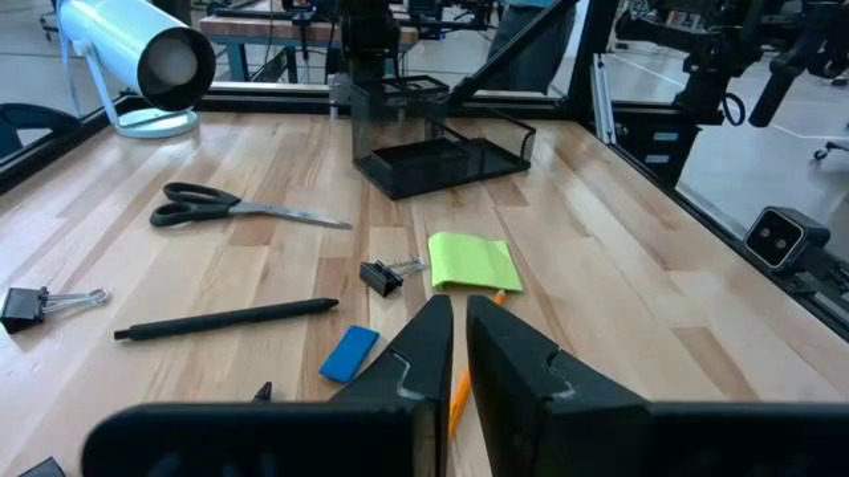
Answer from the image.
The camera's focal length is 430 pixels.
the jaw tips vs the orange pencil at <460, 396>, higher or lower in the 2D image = higher
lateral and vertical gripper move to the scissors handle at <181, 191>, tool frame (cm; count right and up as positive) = -26.1, -4.4
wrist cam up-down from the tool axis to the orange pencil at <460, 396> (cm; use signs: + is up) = -12.3
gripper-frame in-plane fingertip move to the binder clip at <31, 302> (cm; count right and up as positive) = -27.9, -8.1
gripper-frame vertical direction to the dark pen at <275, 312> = down
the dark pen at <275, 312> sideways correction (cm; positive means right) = -11.9
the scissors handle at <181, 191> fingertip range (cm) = 42.1
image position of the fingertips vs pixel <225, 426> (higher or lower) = higher
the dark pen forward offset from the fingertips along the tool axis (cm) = 17.4
